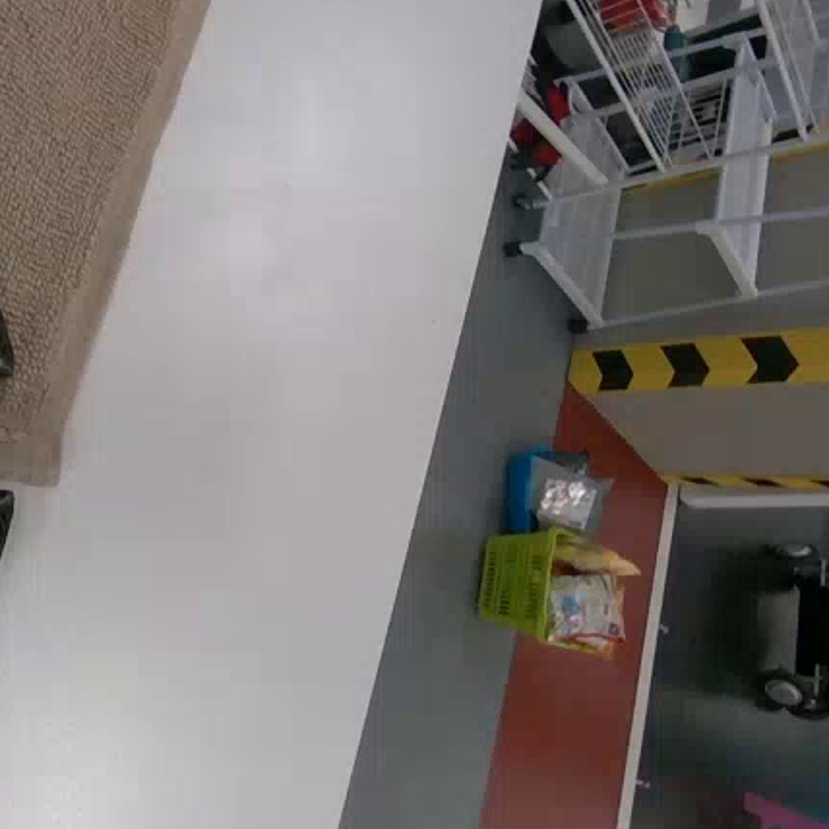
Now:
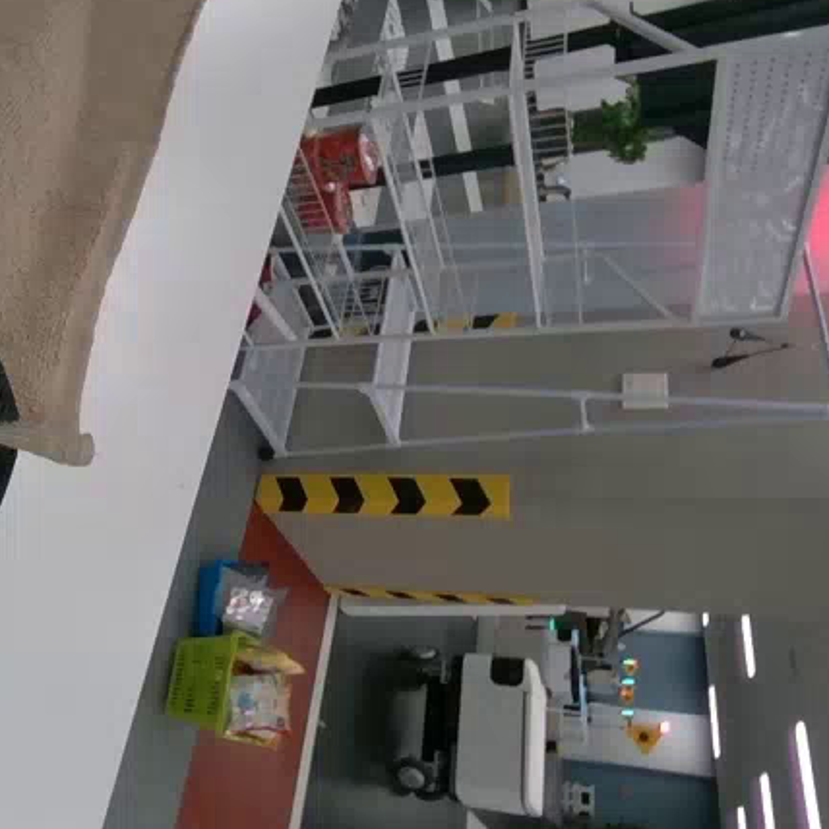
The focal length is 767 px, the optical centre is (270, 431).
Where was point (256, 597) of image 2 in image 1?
[576, 489]
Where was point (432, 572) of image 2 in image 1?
[808, 452]
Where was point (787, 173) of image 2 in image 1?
out of view
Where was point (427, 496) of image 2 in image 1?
[800, 357]
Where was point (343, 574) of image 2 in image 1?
[684, 460]
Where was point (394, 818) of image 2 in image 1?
[761, 735]
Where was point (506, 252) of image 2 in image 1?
out of view
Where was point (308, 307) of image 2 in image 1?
[623, 142]
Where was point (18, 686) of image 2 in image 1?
[166, 627]
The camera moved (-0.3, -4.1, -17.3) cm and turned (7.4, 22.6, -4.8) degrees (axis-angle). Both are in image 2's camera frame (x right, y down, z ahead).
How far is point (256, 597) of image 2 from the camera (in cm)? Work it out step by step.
Same point in image 1: (576, 489)
Lens distortion: small
With the camera's turn undone = (576, 489) rotated by (-7.4, -22.6, 4.8) degrees = (252, 595)
Disparity in x = 252 - 256 = -4 px, too small to triangulate
Depth by eye: about 216.3 cm
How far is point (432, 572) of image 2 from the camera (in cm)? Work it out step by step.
Same point in image 1: (808, 452)
Lens distortion: small
With the camera's turn undone = (808, 452) rotated by (-7.4, -22.6, 4.8) degrees = (437, 568)
Disparity in x = 437 - 432 = 5 px, too small to triangulate
Depth by eye: about 267.0 cm
